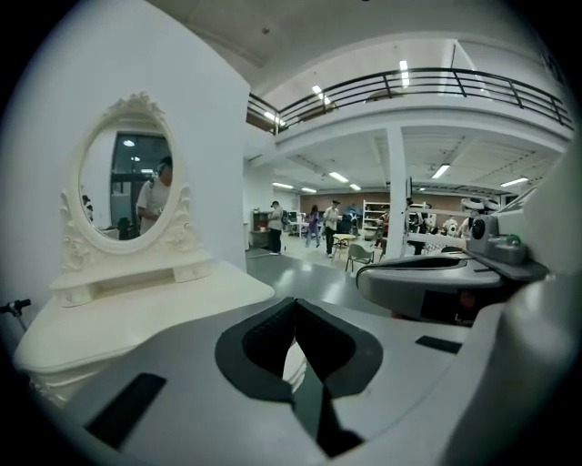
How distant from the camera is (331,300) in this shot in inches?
62.42

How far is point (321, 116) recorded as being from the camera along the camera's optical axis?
2.112 m

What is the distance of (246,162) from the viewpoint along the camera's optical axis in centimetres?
367.8

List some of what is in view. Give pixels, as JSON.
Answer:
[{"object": "dressing table", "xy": [136, 305]}, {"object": "mirror", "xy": [127, 181]}]

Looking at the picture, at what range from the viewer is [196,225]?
2.057ft

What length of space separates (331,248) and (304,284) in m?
1.903

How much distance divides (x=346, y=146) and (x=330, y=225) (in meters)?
1.980

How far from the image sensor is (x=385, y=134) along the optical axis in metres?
1.733

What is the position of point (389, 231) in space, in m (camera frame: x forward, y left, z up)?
(1.813, -1.471, -0.011)

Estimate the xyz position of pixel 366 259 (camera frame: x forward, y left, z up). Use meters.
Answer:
(2.415, -1.419, -0.557)

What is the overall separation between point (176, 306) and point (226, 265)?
0.380 meters

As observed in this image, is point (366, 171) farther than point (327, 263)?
Yes

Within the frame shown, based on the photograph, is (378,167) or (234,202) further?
(378,167)

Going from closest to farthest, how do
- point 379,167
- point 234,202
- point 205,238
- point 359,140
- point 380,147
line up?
point 205,238, point 234,202, point 359,140, point 380,147, point 379,167

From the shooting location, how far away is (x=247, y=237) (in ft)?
12.521

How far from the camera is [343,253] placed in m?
3.831

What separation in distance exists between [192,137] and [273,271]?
2.344 metres

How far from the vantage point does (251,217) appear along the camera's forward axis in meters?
4.079
